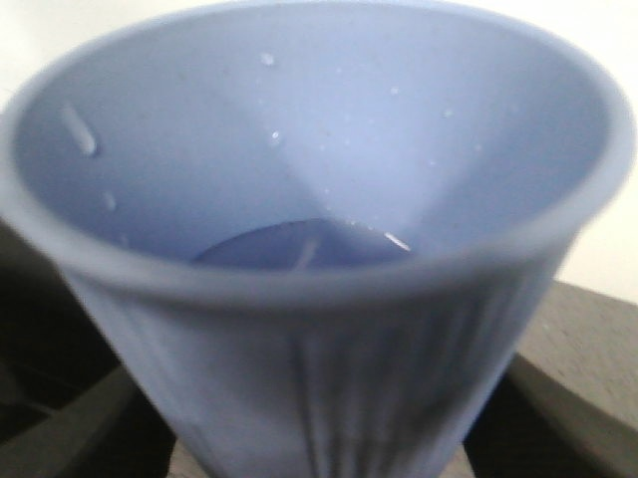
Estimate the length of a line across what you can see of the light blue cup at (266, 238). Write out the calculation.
Physical span ≈ 5.9 cm
Edge pixels: (25, 238), (572, 238)
Span in pixels = 572 - 25 = 547 px
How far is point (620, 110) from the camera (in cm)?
6.3
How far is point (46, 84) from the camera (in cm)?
7.3
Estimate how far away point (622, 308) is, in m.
0.36
